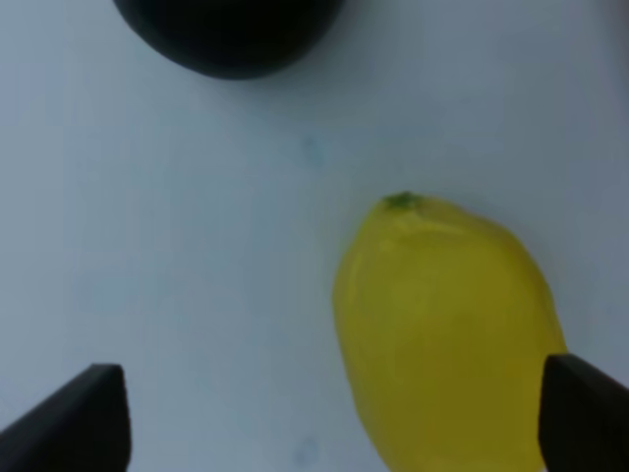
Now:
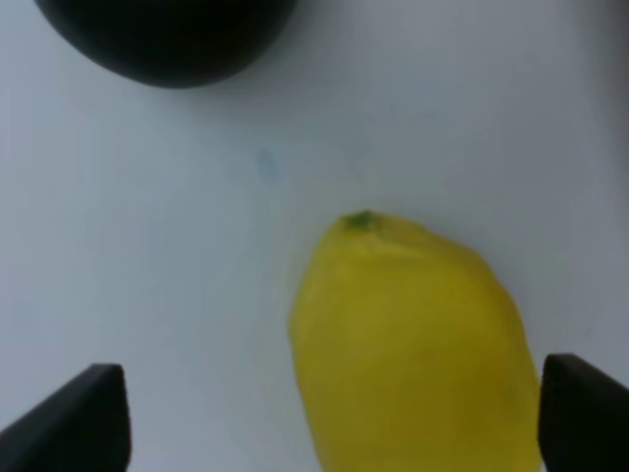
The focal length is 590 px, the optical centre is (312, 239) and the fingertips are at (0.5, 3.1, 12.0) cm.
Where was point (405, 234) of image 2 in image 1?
[442, 213]
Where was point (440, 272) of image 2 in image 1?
[475, 246]
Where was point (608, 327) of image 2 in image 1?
out of view
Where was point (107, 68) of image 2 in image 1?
[173, 60]
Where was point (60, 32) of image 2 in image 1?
[134, 29]
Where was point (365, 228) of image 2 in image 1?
[406, 207]
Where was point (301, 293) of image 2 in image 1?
[343, 270]
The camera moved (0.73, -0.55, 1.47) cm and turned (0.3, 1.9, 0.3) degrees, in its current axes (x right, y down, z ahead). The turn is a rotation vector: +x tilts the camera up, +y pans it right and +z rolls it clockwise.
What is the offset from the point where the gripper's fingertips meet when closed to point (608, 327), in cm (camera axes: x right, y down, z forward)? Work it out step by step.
In image 1: out of view, so can't triangulate
Estimated depth ≈ 20.7 cm
Right of the camera = (x - centre x) × depth / focal length = (608 - 312) × 20.7 / 590 = 10.4 cm
Down from the camera = (y - centre y) × depth / focal length = (327 - 239) × 20.7 / 590 = 3.1 cm
From the fingertips = (right, down, depth) - fingertips = (10.4, 3.1, 20.7) - (0.5, 3.1, 12.0) = (9.9, 0.0, 8.7) cm
Between the fingers? no
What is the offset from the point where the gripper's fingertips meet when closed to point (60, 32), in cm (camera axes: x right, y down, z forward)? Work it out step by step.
In image 1: (134, 29)
Lens distortion: small
Corrected for the turn = (134, 29) rotated by (-0.3, -1.9, -0.3) degrees = (112, 31)
Parallax in x = 112 - 60 = 52 px
Pixels from centre = 112 - 312 = -200 px
Depth = (focal length × move right - pixels from centre × move ahead) / parallax = (590 × 0.73 - (-200) × 1.47) / 52 = (430.7 - (-294)) / 52 = 724.7 / 52 = 13.9 cm
Right of the camera = (x - centre x) × depth / focal length = (60 - 312) × 13.9 / 590 = -5.9 cm
Down from the camera = (y - centre y) × depth / focal length = (32 - 239) × 13.9 / 590 = -4.9 cm
From the fingertips = (right, down, depth) - fingertips = (-5.9, -4.9, 13.9) - (0.5, 3.1, 12.0) = (-6.4, -8.0, 1.9) cm
Between the fingers? no
